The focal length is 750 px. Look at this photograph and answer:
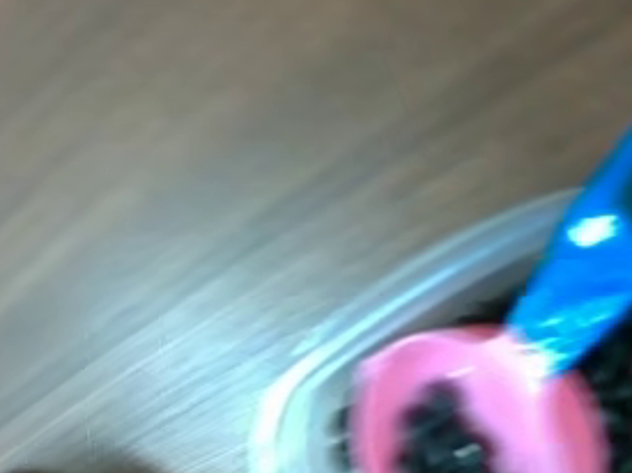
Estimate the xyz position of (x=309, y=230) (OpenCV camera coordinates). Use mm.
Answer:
(-2, -2, 307)

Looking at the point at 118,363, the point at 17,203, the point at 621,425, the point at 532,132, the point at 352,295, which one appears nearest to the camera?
the point at 621,425

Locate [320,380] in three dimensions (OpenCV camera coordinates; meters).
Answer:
(0.002, 0.044, 0.229)

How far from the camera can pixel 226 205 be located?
32.9cm

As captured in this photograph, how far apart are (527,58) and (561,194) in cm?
4.8

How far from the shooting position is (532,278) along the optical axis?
0.181m

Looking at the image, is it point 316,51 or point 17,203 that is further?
point 17,203

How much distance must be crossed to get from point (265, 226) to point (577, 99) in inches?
5.39

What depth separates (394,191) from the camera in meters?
0.285

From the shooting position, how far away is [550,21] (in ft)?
0.818

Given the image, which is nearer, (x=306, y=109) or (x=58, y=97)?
(x=306, y=109)

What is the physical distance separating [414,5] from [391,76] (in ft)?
0.088

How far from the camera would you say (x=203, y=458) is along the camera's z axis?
0.345 m

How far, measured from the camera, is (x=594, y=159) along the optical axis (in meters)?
0.244

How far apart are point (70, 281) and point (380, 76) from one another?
0.648 feet

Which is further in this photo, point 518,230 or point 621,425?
point 621,425

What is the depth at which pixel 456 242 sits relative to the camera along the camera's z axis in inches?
10.69

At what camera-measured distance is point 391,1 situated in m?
0.281

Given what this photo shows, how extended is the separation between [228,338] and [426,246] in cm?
10.5

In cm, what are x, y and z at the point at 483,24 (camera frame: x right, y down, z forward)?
(6.0, -7.5, 26.2)

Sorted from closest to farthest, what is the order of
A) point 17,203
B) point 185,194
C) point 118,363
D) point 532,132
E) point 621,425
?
point 621,425
point 532,132
point 185,194
point 118,363
point 17,203

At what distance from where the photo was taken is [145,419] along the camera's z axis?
0.363m

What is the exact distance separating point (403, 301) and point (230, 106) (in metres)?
0.153
